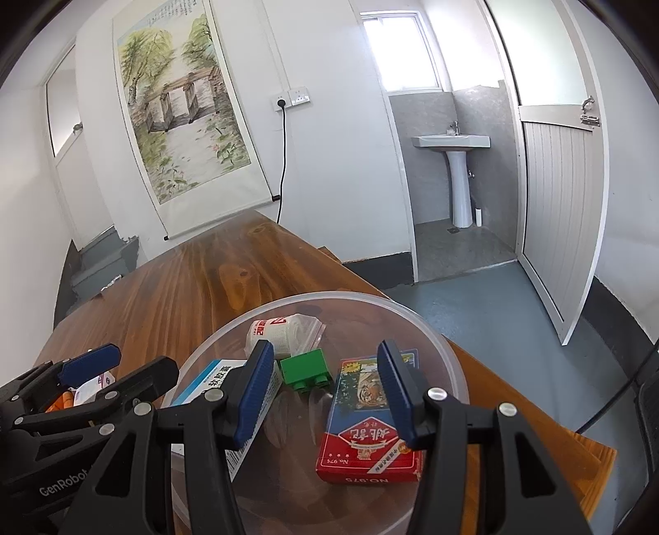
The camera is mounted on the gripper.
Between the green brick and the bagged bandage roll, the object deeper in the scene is the bagged bandage roll.
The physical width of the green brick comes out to 32 mm.
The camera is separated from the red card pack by 133 mm.
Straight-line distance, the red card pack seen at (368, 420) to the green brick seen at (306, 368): 57 mm.
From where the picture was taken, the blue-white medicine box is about 180 mm away.
